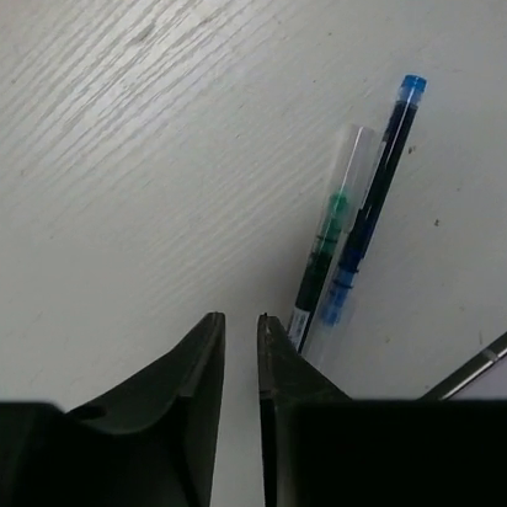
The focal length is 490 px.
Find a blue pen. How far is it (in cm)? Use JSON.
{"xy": [356, 247], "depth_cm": 21.6}
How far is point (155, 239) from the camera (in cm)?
21.6
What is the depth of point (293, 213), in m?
0.22
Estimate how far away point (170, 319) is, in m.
0.23
